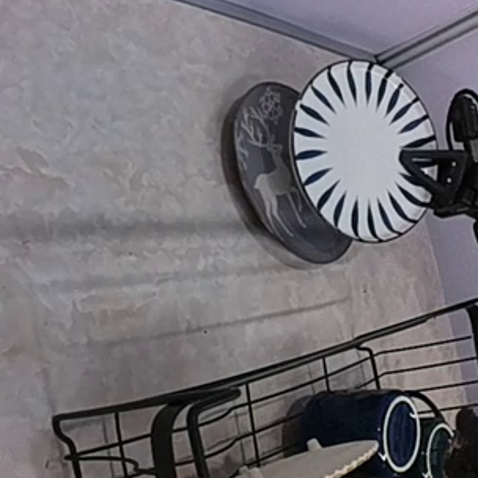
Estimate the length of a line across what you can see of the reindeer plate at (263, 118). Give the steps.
True size ≈ 19.8 cm
Edges: (251, 90), (313, 262)
Apparent size = √((313 − 251)² + (262 − 90)²) = 183 px
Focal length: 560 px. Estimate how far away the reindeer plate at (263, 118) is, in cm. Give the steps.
Distance = focal length × true size ÷ apparent size = 560 × 19.8 ÷ 183 = 60.6 cm
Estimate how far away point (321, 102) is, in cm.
58.2
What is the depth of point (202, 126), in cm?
55.7
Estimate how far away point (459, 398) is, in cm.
76.1
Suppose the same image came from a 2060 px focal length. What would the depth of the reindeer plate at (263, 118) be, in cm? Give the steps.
Distance = focal length × true size ÷ apparent size = 2060 × 19.8 ÷ 183 = 222.9 cm
